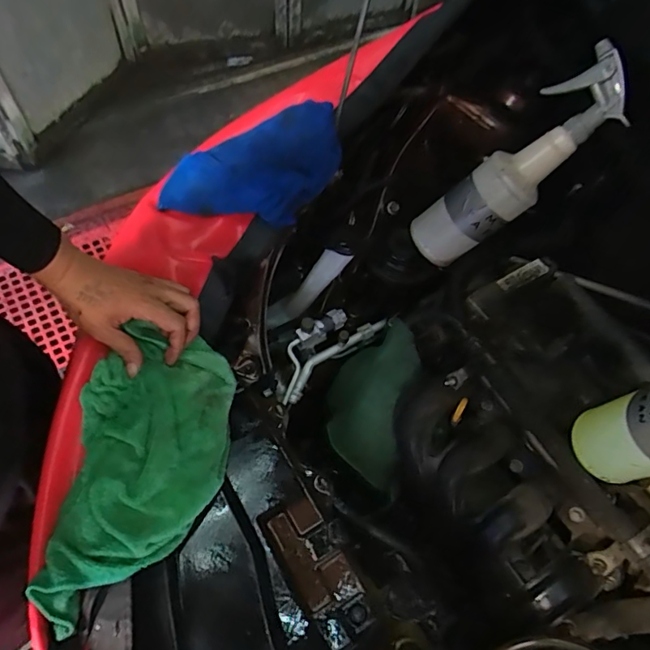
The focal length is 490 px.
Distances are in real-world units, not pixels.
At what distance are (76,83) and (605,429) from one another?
6.321 ft

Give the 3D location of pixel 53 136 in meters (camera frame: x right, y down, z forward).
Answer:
(-0.917, -0.638, 1.667)

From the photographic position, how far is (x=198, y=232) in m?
0.625

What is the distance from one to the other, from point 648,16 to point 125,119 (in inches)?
66.30

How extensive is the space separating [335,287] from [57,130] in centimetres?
140.1

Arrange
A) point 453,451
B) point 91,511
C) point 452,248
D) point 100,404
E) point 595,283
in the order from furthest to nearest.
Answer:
1. point 595,283
2. point 452,248
3. point 453,451
4. point 100,404
5. point 91,511

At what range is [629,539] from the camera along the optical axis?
0.497 m

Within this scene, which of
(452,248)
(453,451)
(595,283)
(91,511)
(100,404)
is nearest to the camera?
(91,511)

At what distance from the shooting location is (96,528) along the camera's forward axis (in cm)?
45.2

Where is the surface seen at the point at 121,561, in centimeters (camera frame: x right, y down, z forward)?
(-18.5, 21.5, 44.8)

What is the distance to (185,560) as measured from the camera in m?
0.490

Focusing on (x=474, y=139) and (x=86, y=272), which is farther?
(x=474, y=139)

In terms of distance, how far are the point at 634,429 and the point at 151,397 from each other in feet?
1.550

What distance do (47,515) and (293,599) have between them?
0.253m

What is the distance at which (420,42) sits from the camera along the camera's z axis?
0.653 metres

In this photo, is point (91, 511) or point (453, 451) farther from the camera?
point (453, 451)

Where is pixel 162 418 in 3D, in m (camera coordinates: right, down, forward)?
(-0.165, 0.095, 0.501)

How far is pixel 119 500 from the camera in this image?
0.467 m

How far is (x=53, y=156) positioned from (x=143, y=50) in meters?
0.558

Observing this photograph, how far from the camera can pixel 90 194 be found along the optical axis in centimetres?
169.3

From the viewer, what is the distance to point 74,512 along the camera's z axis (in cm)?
45.4

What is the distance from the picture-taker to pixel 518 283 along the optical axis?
26.70 inches

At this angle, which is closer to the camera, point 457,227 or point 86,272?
point 86,272
